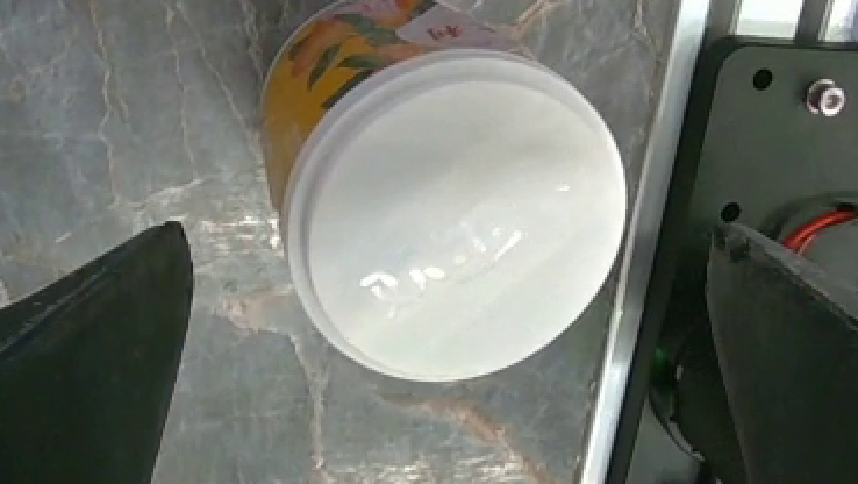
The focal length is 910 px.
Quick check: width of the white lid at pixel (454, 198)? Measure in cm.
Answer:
6.4 centimeters or so.
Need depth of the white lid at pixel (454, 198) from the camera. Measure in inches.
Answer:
Roughly 6.5 inches from the viewpoint.
